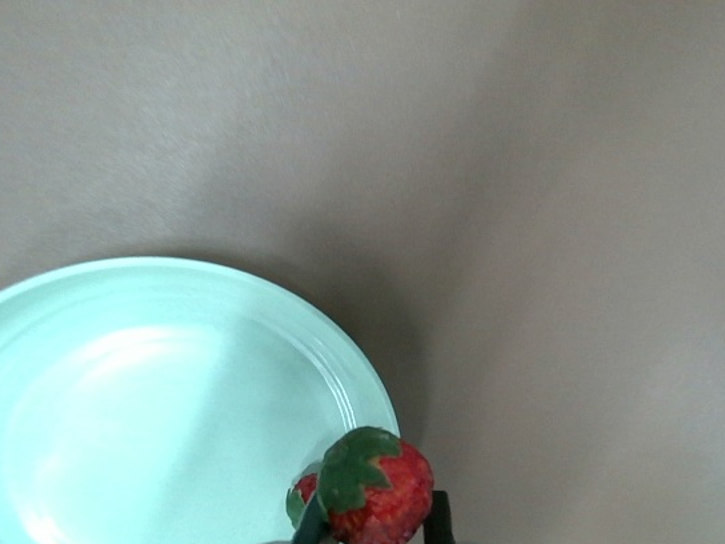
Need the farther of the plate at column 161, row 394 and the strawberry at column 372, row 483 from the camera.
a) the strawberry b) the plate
b) the plate

